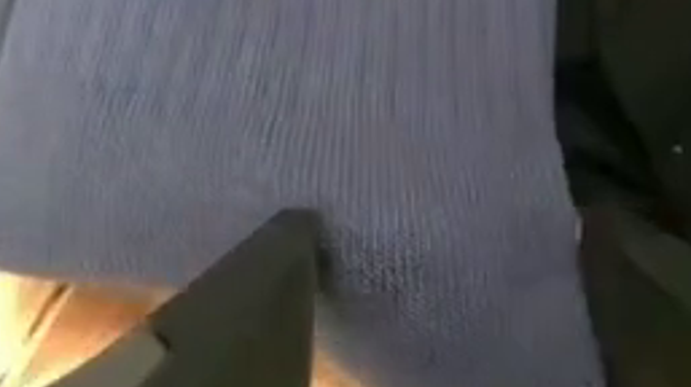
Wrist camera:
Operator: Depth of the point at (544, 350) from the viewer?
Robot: 0.105 meters
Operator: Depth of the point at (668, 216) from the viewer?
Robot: 0.119 meters
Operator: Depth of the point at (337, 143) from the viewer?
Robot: 0.114 meters
